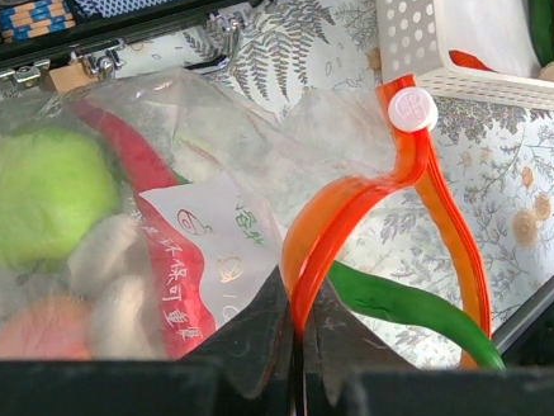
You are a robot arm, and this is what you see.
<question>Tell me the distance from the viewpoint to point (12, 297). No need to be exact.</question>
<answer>roughly 11 inches</answer>
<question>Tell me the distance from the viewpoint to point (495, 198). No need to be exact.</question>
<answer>roughly 21 inches</answer>
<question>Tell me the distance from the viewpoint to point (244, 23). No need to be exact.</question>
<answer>roughly 15 inches</answer>
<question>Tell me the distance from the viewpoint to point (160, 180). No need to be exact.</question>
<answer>roughly 11 inches</answer>
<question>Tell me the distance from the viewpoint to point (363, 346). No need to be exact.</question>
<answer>roughly 3 inches</answer>
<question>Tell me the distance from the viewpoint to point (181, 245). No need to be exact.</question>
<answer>roughly 11 inches</answer>
